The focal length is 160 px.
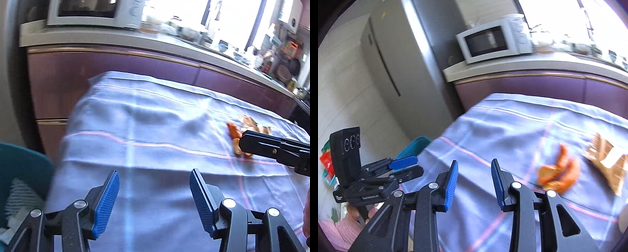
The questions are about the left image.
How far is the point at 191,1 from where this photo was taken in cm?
101.5

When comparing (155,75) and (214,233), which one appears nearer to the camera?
(214,233)

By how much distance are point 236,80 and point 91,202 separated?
93.4 cm

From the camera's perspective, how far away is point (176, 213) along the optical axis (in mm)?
144

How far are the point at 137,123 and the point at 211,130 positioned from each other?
0.459 ft

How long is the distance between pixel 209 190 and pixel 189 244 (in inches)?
3.14

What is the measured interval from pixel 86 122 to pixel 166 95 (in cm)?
18.8

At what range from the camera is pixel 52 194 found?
12.1cm

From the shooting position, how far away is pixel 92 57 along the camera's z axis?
500mm

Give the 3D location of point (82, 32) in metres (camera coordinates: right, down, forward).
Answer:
(-0.244, -0.318, 0.429)

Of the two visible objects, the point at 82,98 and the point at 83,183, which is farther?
the point at 82,98

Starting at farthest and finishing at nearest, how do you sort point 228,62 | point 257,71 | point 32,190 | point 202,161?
point 257,71, point 228,62, point 32,190, point 202,161

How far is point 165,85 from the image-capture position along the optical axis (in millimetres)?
379

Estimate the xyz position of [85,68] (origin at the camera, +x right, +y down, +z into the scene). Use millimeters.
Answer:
(-253, -212, 514)

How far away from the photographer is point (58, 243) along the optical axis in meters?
0.086

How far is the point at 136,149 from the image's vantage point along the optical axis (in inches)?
7.86

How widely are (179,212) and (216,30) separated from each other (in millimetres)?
1365

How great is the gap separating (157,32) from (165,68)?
1.215 feet

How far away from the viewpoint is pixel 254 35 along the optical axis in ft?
4.602

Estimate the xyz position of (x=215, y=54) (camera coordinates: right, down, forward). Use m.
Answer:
(0.331, -0.393, 0.771)

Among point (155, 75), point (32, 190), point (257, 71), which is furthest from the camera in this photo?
point (257, 71)

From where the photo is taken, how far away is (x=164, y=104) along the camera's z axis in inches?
12.19

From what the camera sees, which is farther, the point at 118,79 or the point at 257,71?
the point at 257,71
